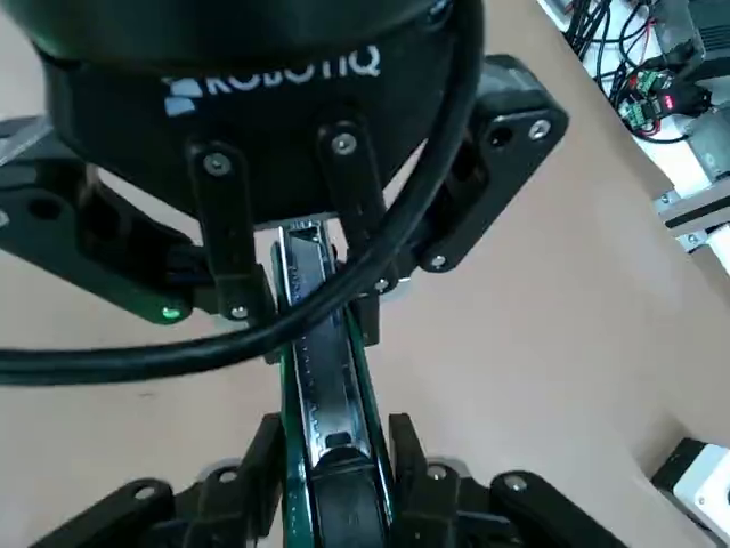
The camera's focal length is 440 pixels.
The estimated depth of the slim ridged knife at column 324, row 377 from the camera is 14 centimeters.
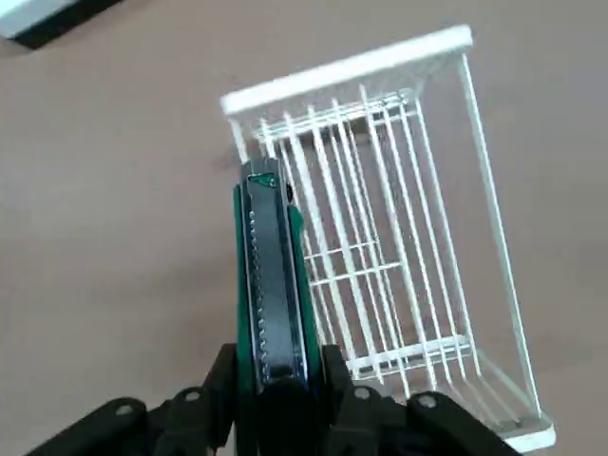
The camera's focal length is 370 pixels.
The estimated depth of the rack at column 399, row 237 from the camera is 43 centimeters.
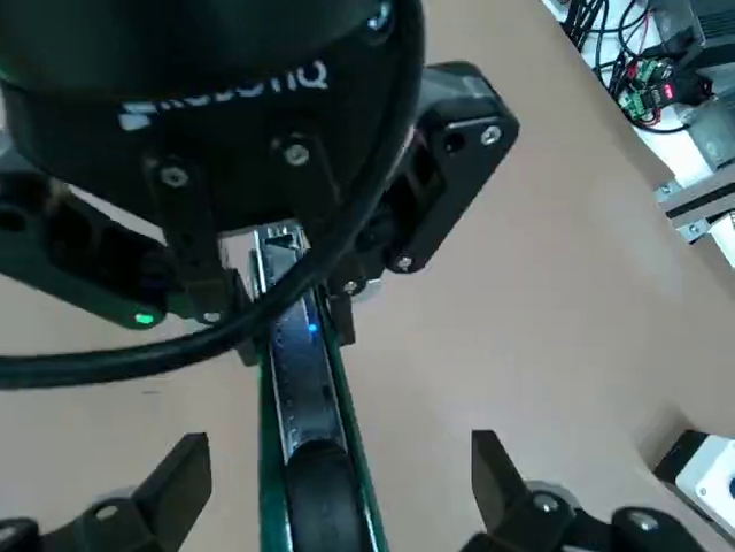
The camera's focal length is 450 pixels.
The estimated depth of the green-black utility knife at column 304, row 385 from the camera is 14 centimeters.
